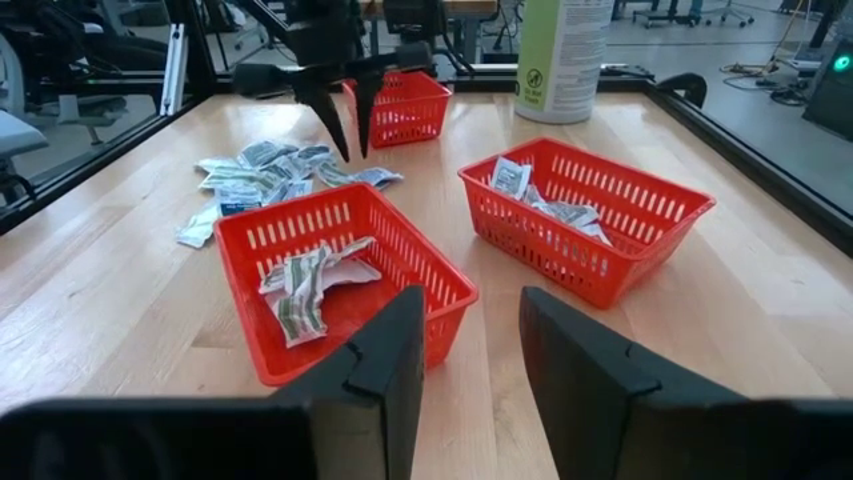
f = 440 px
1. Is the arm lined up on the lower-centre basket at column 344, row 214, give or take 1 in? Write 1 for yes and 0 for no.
0
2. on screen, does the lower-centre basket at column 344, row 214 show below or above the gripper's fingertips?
In the image, the lower-centre basket at column 344, row 214 is above the gripper's fingertips.
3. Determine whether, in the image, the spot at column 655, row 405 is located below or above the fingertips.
The spot at column 655, row 405 appears below the fingertips in the image.
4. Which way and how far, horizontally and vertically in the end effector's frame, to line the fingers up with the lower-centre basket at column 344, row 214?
It's 7.1 cm to the left and 4.1 cm down in the gripper's frame.
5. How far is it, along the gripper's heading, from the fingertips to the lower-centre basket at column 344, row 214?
Close to 21.4 cm.
